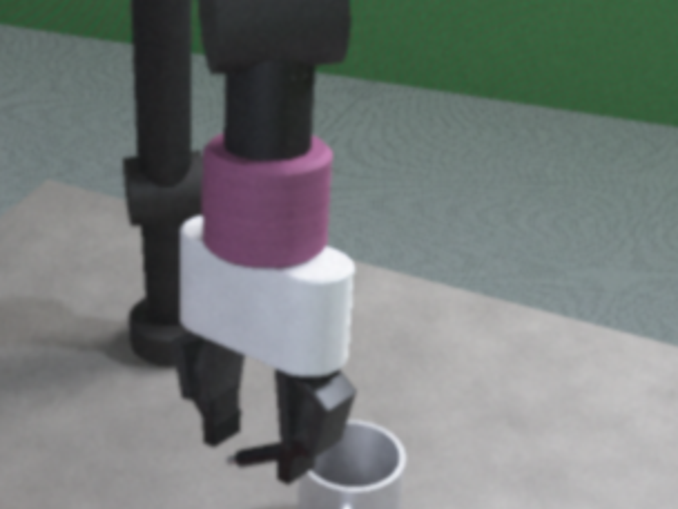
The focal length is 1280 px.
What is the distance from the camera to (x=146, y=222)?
104.3cm

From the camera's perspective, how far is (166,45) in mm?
938

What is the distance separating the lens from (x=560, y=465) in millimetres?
1028

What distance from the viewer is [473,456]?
1033 mm

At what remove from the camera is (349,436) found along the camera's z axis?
0.947 m

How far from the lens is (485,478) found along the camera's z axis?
101.1cm

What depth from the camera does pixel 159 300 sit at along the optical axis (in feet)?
3.587
